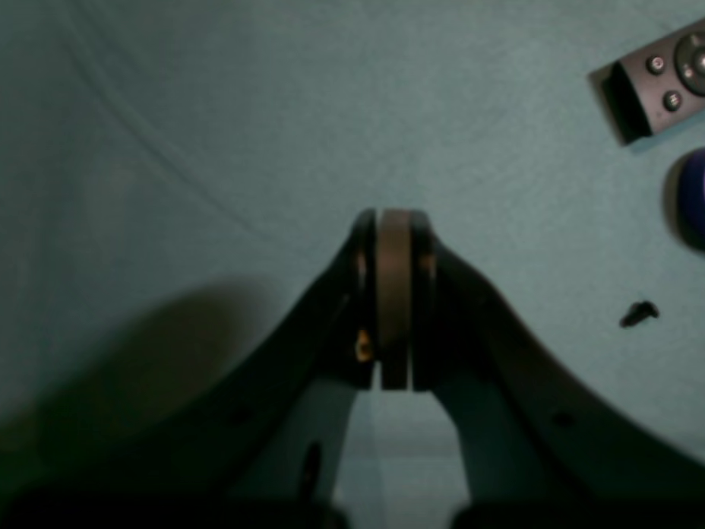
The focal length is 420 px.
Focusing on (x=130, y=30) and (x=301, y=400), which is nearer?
(x=301, y=400)

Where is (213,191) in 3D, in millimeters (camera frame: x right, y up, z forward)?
(-54, 29, 173)

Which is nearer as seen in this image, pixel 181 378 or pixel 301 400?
pixel 301 400

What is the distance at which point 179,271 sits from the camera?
171 millimetres

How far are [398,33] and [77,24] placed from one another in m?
0.125

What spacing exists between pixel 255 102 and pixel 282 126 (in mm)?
14

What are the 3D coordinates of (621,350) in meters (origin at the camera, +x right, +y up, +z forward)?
(0.128, -0.041, 0.184)

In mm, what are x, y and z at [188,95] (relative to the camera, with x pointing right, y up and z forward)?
(-64, 67, 173)

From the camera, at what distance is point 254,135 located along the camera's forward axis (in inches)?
6.87

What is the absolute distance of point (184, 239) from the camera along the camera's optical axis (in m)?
0.171

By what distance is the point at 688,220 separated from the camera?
0.609 ft

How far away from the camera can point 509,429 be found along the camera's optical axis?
0.059m

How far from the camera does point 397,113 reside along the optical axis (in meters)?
0.179

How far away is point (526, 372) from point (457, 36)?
171mm

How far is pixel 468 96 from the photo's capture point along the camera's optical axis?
0.182 metres

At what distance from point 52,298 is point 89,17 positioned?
108 millimetres

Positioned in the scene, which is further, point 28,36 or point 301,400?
point 28,36

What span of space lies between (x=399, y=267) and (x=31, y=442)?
0.159 m

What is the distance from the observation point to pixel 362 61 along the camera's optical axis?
179mm

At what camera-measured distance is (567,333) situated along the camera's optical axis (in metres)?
0.182

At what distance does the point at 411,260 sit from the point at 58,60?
0.541 feet
